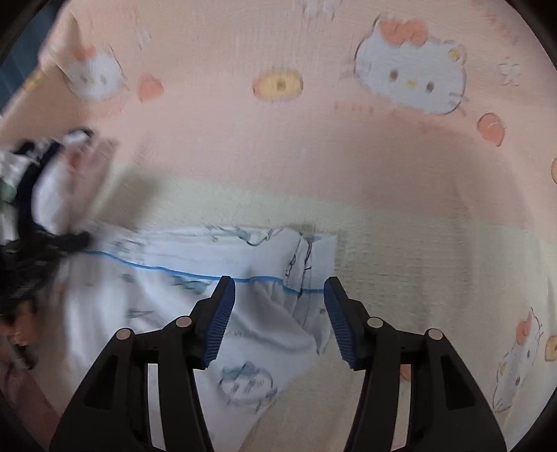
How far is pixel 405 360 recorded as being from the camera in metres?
0.061

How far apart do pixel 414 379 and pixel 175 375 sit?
83 millimetres

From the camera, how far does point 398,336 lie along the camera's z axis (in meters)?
0.064

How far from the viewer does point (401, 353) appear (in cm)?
6.1

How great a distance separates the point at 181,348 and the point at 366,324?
0.069 m

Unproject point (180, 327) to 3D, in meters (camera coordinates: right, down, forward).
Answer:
(-0.038, 0.037, 0.071)

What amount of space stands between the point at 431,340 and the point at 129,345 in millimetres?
115

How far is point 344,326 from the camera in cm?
8.0

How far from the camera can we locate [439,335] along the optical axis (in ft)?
0.196

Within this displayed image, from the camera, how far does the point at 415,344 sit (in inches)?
2.48

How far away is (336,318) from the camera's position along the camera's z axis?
9.1cm

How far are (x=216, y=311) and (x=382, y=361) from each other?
0.227 feet

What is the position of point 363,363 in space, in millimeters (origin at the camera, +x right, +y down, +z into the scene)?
(31, 47, 62)

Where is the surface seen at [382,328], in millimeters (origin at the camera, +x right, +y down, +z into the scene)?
(40, 37, 70)

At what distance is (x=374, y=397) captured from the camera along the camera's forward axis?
42 mm

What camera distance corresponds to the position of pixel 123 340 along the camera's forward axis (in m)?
0.059
